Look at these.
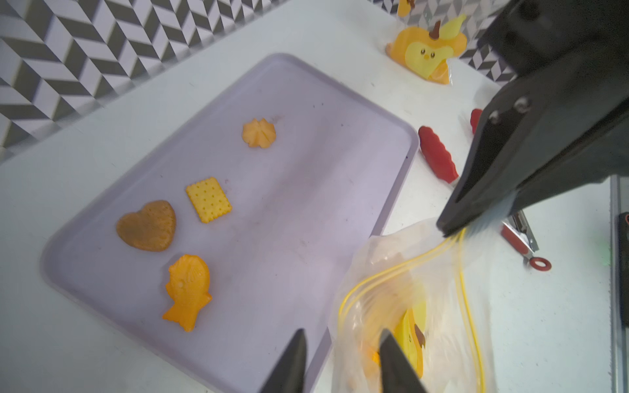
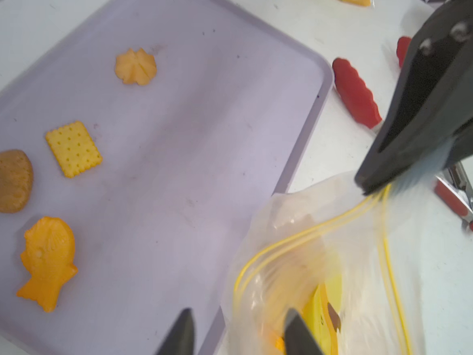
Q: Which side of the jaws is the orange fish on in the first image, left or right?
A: Left
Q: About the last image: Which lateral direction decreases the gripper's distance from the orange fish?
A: Left
